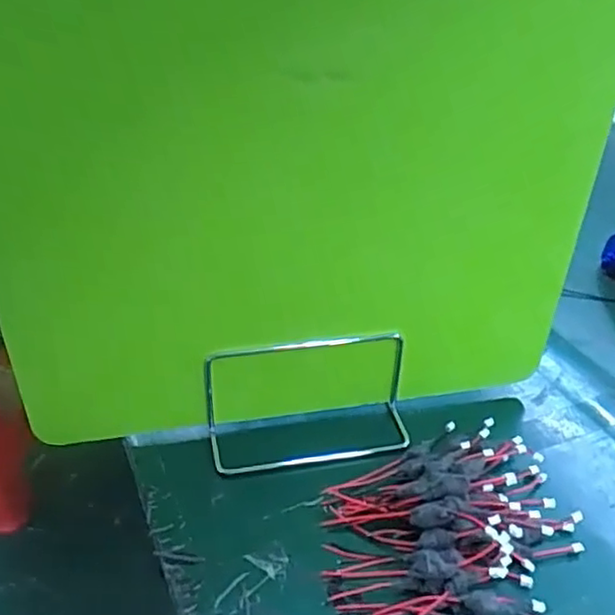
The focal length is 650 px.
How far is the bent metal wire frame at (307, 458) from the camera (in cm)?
48.3
